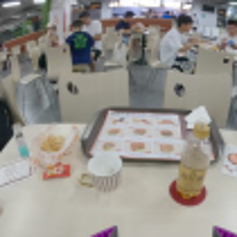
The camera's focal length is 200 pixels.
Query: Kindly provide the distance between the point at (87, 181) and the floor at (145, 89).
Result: about 289.9 cm
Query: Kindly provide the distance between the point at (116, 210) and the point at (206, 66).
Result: about 168.5 cm
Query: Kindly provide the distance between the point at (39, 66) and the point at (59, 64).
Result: about 104.9 cm
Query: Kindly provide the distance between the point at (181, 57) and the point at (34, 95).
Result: about 274.0 cm
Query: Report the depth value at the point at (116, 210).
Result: about 39.8 cm
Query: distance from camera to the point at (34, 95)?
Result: about 363.5 cm
